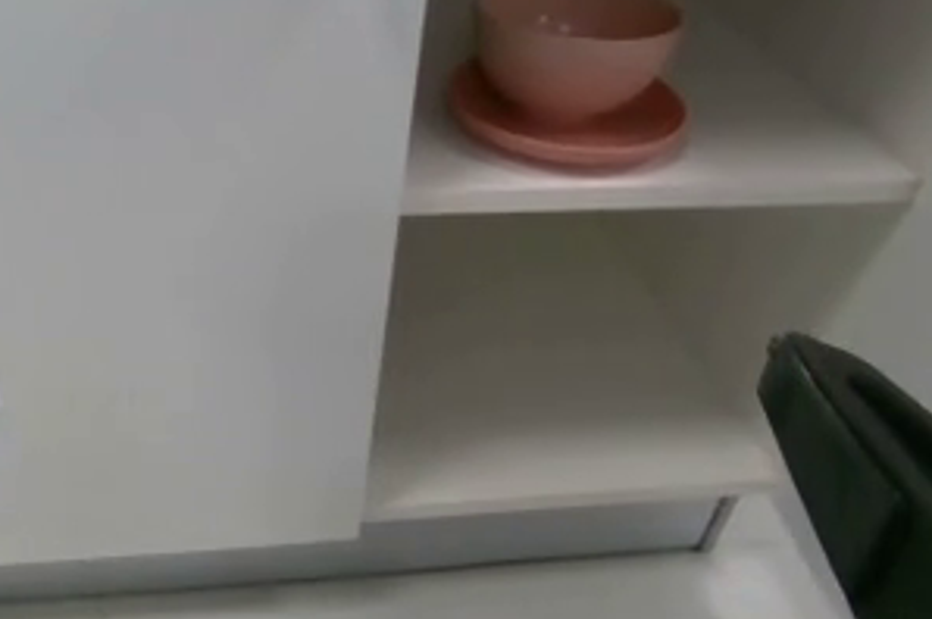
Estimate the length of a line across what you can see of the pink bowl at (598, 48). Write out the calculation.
Real span ≈ 12.6 cm
Edge pixels: (480, 48), (673, 48)
Apparent span = 673 − 480 = 193 px
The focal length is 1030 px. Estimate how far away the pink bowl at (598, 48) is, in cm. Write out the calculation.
Distance = focal length × real span / apparent span = 1030 × 12.6 / 193 = 67.2 cm
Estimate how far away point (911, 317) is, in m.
0.719
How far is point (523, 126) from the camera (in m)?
0.690
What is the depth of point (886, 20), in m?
0.718
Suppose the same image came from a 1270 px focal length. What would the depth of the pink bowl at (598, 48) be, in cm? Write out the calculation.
Distance = focal length × real span / apparent span = 1270 × 12.6 / 193 = 82.9 cm
